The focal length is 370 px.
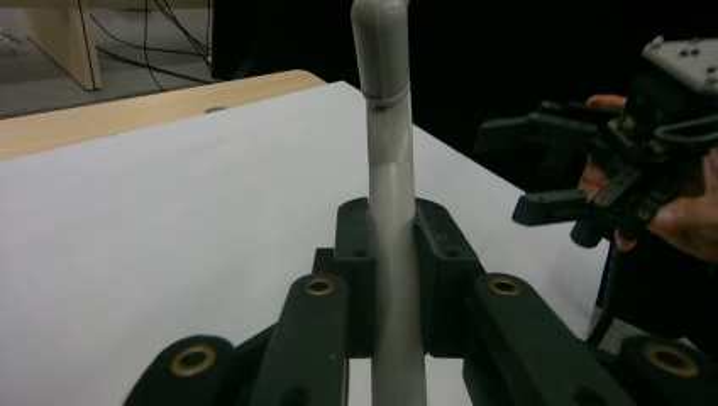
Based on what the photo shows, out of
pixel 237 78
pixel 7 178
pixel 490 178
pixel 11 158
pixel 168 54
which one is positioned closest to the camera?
pixel 7 178

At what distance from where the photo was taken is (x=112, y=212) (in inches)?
12.49

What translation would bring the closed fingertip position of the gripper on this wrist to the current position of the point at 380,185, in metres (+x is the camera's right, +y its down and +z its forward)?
(-0.003, -0.013, -0.002)

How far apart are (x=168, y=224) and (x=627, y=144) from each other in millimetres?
368

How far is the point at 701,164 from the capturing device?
0.784 ft

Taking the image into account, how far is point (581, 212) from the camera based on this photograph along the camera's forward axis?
0.752 feet

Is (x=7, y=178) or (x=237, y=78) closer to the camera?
(x=7, y=178)

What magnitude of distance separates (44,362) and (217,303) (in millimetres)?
104

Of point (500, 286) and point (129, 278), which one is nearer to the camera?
point (500, 286)

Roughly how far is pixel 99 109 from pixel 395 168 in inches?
18.56

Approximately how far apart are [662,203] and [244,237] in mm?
320

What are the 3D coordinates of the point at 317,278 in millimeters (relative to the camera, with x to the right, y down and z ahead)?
(-8, 15, 74)

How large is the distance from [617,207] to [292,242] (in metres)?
0.260

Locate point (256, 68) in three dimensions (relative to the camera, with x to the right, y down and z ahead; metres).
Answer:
(-0.400, -0.528, 1.435)

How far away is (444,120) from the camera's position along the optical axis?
1096mm

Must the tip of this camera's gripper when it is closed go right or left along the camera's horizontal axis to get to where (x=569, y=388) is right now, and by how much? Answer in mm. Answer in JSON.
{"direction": "right", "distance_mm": 17}

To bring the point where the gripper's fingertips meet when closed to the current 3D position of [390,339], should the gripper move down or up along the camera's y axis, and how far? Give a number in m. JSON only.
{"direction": "down", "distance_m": 0.024}

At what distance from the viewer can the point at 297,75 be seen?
2.204 feet

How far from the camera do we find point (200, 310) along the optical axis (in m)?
0.276

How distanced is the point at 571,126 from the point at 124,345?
35.2 centimetres

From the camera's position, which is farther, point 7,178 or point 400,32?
point 7,178

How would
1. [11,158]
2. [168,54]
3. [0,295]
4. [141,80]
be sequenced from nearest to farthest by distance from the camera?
[0,295] < [11,158] < [141,80] < [168,54]

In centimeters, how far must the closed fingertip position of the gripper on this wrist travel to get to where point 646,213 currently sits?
20.6

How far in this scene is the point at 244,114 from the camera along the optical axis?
49.4cm

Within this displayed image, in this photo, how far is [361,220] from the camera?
9.6 centimetres

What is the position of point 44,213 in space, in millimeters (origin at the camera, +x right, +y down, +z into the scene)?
(-256, 9, 297)

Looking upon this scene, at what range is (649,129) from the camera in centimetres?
24.4
